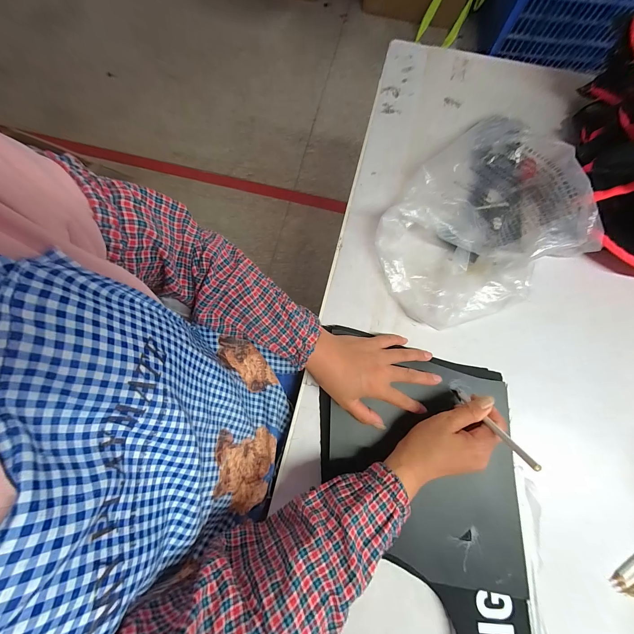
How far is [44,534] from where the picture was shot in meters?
0.131

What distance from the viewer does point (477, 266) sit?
0.408 m

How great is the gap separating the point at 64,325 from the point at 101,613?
0.168 m

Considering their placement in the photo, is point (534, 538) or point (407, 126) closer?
point (534, 538)

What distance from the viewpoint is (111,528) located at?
0.569 feet

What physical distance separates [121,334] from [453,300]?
408 mm

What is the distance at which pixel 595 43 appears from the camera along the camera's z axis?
35.5 cm

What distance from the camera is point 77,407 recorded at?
0.556ft

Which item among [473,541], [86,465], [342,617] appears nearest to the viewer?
[86,465]

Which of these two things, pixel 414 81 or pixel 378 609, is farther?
pixel 414 81

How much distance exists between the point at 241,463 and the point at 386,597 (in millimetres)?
244

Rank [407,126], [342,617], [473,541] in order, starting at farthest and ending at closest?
1. [407,126]
2. [473,541]
3. [342,617]

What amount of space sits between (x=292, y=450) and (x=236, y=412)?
3.87 inches

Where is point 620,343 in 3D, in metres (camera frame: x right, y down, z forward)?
(0.433, 0.037, 0.382)

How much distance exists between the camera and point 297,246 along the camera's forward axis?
123.5 centimetres

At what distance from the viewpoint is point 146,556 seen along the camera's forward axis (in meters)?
0.190

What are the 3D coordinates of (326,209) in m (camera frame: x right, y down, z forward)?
(0.047, -0.519, 1.300)

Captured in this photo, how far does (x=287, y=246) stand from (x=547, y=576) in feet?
3.908

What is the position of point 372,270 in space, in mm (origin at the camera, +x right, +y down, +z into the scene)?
(86, -72, 418)

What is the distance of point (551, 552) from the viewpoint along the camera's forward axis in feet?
1.122

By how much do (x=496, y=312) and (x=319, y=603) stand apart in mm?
404

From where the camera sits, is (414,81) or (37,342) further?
(414,81)

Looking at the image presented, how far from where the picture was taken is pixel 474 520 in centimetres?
33.8
